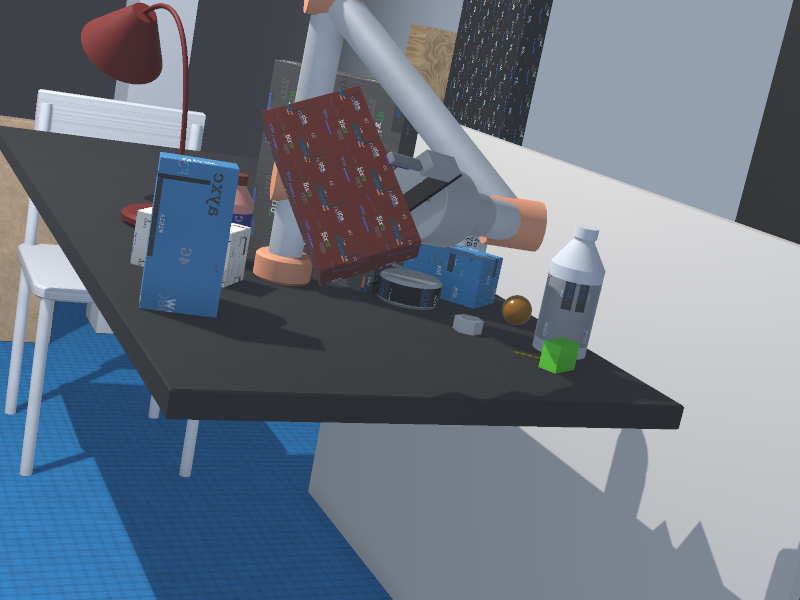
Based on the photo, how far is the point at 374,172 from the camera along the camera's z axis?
106.9 cm

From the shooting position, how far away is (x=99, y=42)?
179.1cm

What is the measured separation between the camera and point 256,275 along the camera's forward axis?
1510 mm

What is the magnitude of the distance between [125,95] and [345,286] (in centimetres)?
232.4

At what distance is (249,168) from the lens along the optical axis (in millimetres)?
2416

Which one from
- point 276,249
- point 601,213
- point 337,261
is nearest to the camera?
point 337,261

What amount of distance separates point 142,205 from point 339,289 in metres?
0.389

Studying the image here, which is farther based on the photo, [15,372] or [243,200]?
[15,372]

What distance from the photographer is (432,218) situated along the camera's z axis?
115.9 centimetres

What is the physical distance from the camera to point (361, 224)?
1048mm

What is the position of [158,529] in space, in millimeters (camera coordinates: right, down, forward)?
(-536, 509, 2558)

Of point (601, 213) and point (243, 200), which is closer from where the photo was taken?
point (243, 200)

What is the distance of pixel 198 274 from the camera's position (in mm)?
1277

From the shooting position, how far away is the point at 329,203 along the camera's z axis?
1053 mm

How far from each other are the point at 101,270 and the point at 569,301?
1.868ft

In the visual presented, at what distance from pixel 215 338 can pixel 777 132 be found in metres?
1.729

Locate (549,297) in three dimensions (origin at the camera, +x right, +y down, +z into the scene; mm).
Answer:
(183, -3, 1413)
